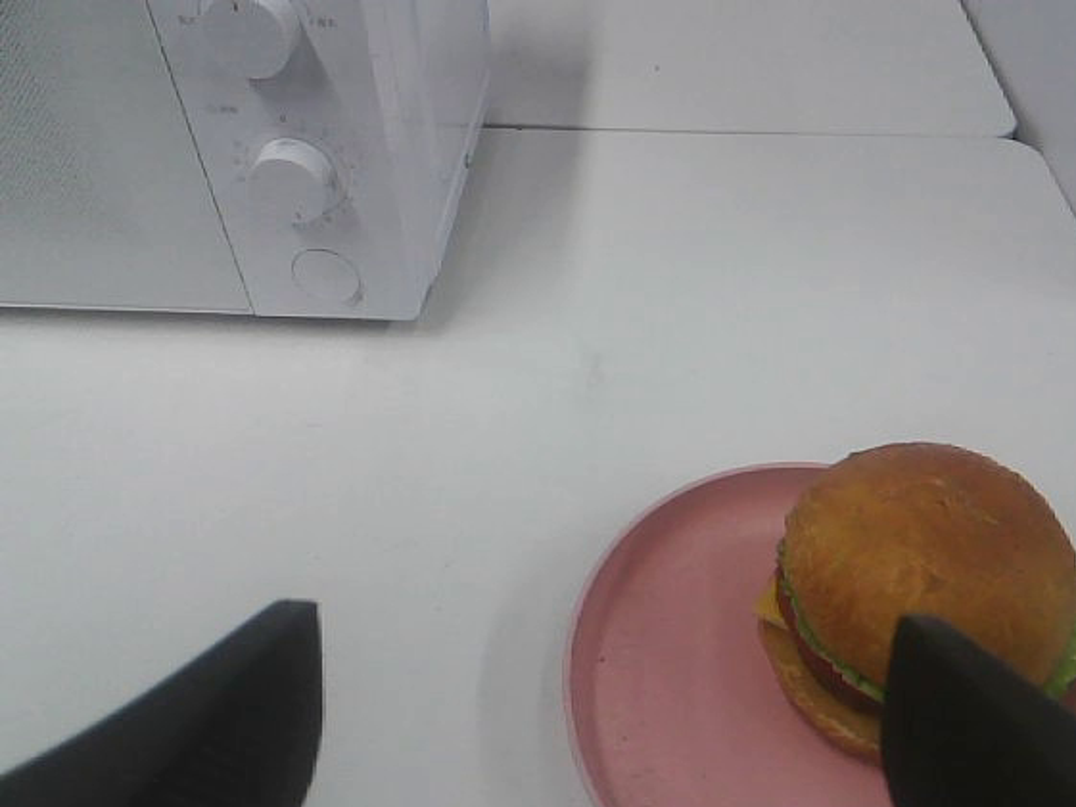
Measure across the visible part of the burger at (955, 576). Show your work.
True size ≈ 11.5 cm
Opposite edges: (763, 644), (1067, 537)
Size in the image = √((1067 − 763)² + (644 − 537)²) = 322 px
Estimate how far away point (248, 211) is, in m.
0.48
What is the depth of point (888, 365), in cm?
51.3
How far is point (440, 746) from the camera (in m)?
0.37
